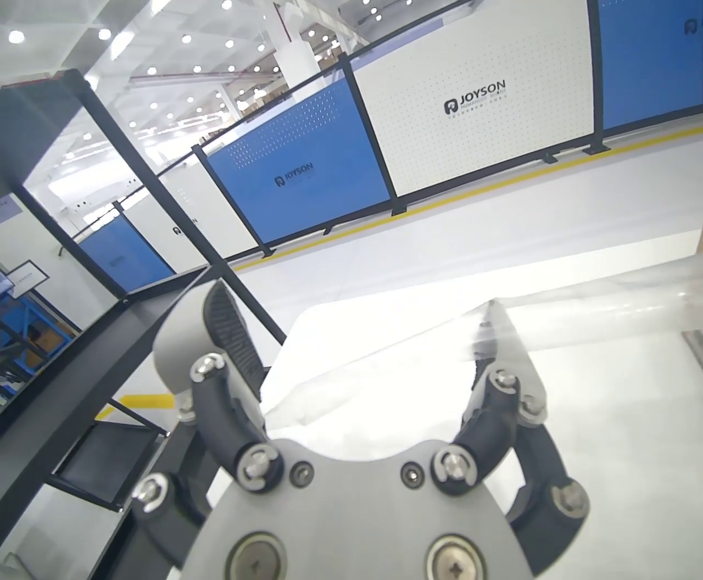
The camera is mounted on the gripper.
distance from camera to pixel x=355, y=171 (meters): 2.15
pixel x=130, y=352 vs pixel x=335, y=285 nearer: pixel x=130, y=352
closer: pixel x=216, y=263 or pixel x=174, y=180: pixel x=216, y=263
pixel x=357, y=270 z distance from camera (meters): 1.82
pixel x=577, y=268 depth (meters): 0.28
